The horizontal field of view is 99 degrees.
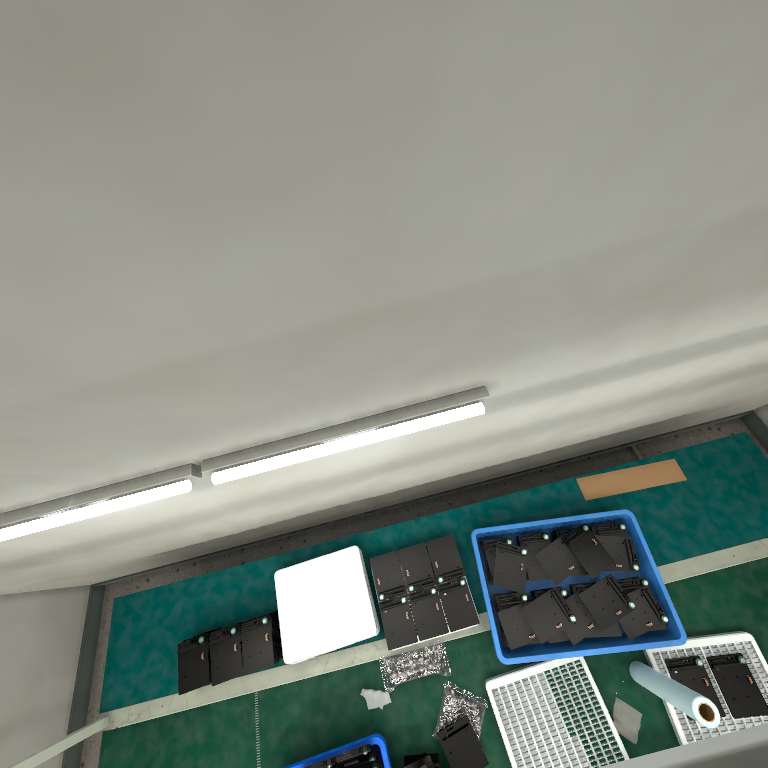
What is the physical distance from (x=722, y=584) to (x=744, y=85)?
1621 millimetres

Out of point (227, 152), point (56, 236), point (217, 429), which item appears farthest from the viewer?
point (217, 429)

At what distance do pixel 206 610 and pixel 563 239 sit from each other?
1734 mm

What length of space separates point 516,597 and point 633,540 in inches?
19.64

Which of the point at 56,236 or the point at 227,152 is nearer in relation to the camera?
the point at 227,152

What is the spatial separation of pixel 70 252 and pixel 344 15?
0.882ft

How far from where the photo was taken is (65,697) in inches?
69.93

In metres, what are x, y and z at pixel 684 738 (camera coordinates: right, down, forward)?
(0.929, 1.096, 1.012)

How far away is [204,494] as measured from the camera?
0.940 m

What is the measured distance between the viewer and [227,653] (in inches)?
46.75

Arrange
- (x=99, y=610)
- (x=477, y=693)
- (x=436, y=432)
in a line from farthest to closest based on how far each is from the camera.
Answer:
(x=99, y=610)
(x=477, y=693)
(x=436, y=432)

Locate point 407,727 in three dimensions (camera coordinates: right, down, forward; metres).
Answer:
(0.080, 1.171, 1.116)

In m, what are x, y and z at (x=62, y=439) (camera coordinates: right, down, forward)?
(-0.503, 0.087, 0.513)

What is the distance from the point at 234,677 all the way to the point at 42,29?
63.13 inches

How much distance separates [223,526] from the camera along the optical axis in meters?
1.412

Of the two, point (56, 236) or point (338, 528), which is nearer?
point (56, 236)

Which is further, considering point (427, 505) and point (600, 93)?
point (427, 505)

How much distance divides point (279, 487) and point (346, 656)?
726 millimetres

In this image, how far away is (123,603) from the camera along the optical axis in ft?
4.565

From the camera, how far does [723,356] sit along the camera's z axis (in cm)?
93.1

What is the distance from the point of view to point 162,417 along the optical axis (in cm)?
52.4

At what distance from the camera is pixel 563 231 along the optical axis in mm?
373

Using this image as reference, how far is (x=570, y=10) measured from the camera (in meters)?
0.209
